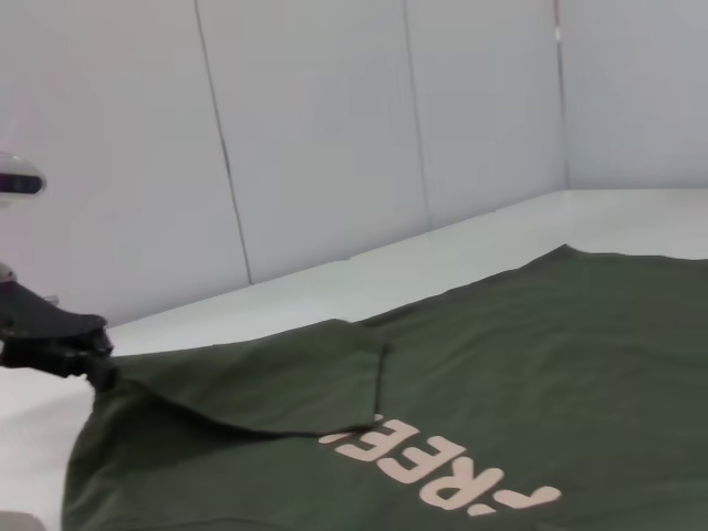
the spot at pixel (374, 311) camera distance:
79 centimeters.
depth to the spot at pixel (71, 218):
88 centimeters.
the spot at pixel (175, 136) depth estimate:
94 centimeters.
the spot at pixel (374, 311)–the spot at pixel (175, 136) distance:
39 centimeters.
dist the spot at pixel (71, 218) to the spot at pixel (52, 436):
39 centimeters.
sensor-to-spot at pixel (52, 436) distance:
58 centimeters.
